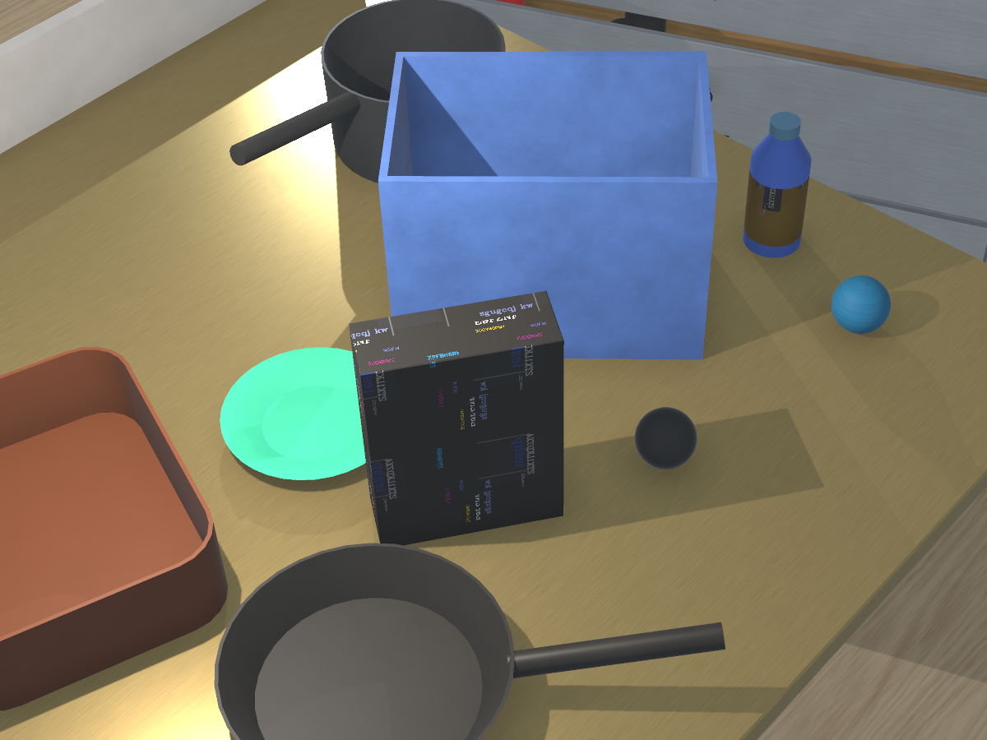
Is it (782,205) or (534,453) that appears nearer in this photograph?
(534,453)

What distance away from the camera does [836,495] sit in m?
1.511

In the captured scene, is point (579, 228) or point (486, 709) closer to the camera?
point (486, 709)

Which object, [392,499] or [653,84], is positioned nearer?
[392,499]

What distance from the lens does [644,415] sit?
1527 millimetres

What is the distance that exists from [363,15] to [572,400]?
21.86 inches

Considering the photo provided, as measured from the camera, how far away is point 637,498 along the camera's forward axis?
151.4 centimetres

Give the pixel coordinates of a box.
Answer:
(462, 417)

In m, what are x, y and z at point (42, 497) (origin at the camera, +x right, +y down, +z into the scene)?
(-0.411, 0.116, 1.532)

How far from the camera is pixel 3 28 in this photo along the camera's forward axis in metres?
3.711

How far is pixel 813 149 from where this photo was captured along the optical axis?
8.177ft

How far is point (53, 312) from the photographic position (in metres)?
1.711

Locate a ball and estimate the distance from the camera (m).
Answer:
(665, 438), 1.498 m

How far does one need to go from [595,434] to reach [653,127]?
0.328 meters

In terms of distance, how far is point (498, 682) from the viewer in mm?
1346

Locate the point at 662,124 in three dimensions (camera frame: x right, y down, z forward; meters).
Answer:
(0.168, -0.244, 1.676)

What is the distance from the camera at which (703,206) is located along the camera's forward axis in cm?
150.1

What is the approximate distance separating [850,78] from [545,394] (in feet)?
3.885

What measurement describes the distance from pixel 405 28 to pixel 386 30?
2.3cm
